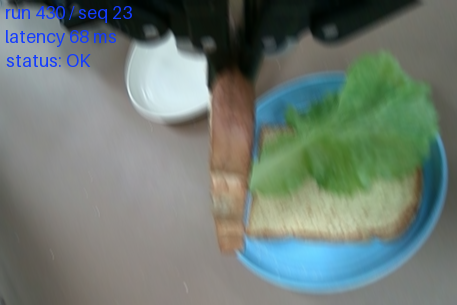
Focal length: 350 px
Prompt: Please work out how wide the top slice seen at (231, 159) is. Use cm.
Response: About 1.7cm.

